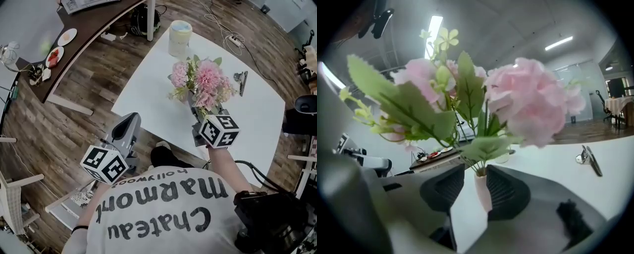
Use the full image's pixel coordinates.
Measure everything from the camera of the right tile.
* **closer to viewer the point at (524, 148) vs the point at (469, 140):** point at (524, 148)
